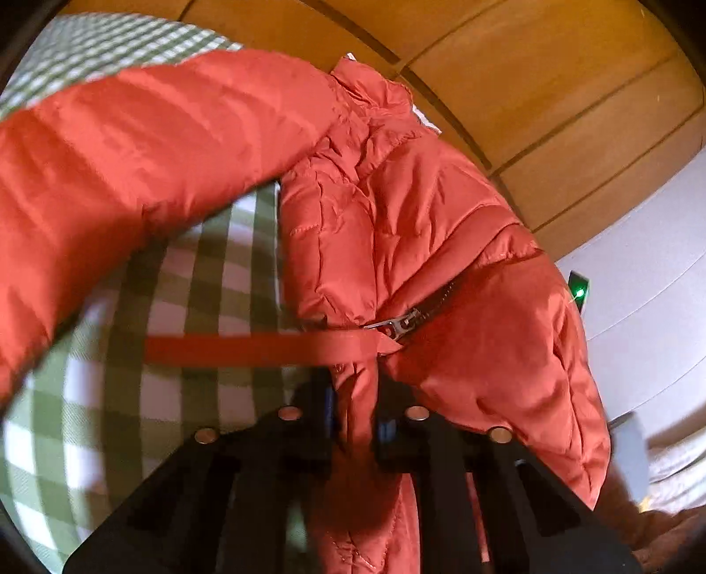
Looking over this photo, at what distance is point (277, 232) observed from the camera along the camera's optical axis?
0.531 ft

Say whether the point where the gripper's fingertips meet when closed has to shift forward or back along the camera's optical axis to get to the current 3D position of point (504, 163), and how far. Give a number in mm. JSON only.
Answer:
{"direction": "forward", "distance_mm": 475}

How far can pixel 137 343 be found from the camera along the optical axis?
79mm

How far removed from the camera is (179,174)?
10.0 cm

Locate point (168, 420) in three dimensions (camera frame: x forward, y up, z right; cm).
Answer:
(7.5, -4.5, -6.7)

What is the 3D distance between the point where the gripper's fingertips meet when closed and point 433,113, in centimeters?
58.8

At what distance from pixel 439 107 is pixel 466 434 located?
2.044 feet

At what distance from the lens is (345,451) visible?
81 millimetres

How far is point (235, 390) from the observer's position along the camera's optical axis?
100 mm

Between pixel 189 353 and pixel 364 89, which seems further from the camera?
pixel 364 89

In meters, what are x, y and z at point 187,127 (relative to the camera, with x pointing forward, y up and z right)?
(0.109, 0.094, -0.092)

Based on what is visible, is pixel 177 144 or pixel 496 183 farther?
pixel 496 183

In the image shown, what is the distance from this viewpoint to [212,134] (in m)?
0.12

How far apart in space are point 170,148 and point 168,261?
0.193ft

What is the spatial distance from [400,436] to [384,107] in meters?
0.41

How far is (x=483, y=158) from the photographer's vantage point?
0.59m

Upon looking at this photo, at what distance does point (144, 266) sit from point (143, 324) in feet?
0.09

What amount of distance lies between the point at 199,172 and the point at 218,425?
0.12m

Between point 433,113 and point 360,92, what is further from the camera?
point 433,113

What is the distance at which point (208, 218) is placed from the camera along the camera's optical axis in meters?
0.13

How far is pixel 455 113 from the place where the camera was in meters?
0.48

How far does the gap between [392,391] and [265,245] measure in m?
0.11

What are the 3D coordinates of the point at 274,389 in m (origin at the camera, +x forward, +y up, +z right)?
(0.112, -0.041, -0.035)

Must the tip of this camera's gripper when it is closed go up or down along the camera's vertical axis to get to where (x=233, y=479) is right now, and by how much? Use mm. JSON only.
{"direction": "down", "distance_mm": 19}

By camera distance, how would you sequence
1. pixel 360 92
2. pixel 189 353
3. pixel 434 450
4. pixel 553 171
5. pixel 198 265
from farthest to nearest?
pixel 553 171
pixel 360 92
pixel 198 265
pixel 189 353
pixel 434 450

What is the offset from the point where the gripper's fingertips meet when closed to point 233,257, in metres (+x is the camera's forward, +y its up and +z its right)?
(0.001, 0.055, -0.062)

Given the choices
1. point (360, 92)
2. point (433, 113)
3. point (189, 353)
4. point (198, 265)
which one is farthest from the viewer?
point (433, 113)
